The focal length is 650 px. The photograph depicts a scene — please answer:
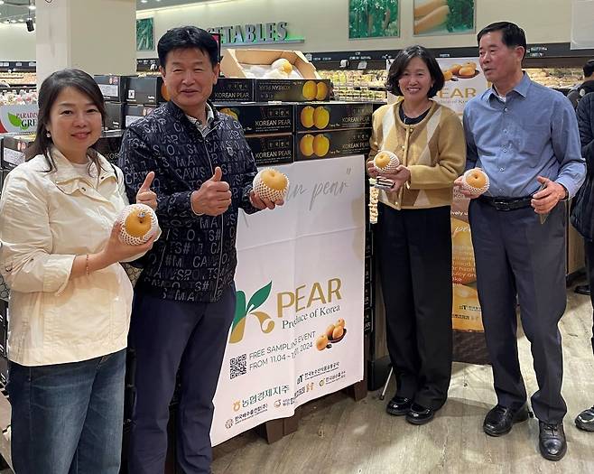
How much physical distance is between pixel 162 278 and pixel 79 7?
12.0 ft

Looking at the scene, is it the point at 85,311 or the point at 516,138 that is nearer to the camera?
the point at 85,311

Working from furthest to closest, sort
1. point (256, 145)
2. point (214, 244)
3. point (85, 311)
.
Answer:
point (256, 145) > point (214, 244) > point (85, 311)

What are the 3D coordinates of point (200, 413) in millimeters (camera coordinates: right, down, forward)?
(-340, 622, 2309)

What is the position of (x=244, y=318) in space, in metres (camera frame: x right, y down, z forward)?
(-0.22, 0.34, 2.75)

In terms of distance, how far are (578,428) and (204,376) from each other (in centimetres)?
196

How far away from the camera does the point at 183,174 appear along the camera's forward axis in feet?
6.60

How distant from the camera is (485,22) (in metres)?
9.87

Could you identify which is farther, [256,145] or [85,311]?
[256,145]

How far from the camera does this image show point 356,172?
315 cm

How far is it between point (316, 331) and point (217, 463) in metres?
0.75

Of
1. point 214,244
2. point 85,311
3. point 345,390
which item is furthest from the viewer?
point 345,390

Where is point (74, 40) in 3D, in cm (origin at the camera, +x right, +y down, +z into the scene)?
(-169, -150, 497)

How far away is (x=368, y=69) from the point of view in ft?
36.8

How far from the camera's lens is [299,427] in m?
3.15

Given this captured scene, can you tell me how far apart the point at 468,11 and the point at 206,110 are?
8.92 meters

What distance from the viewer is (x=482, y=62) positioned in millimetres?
2848

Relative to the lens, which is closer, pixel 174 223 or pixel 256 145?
pixel 174 223

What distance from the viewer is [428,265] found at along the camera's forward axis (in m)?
3.05

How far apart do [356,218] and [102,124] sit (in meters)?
1.66

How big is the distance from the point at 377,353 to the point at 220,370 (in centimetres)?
133

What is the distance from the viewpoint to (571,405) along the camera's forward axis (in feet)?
11.2

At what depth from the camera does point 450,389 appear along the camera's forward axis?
3596 mm
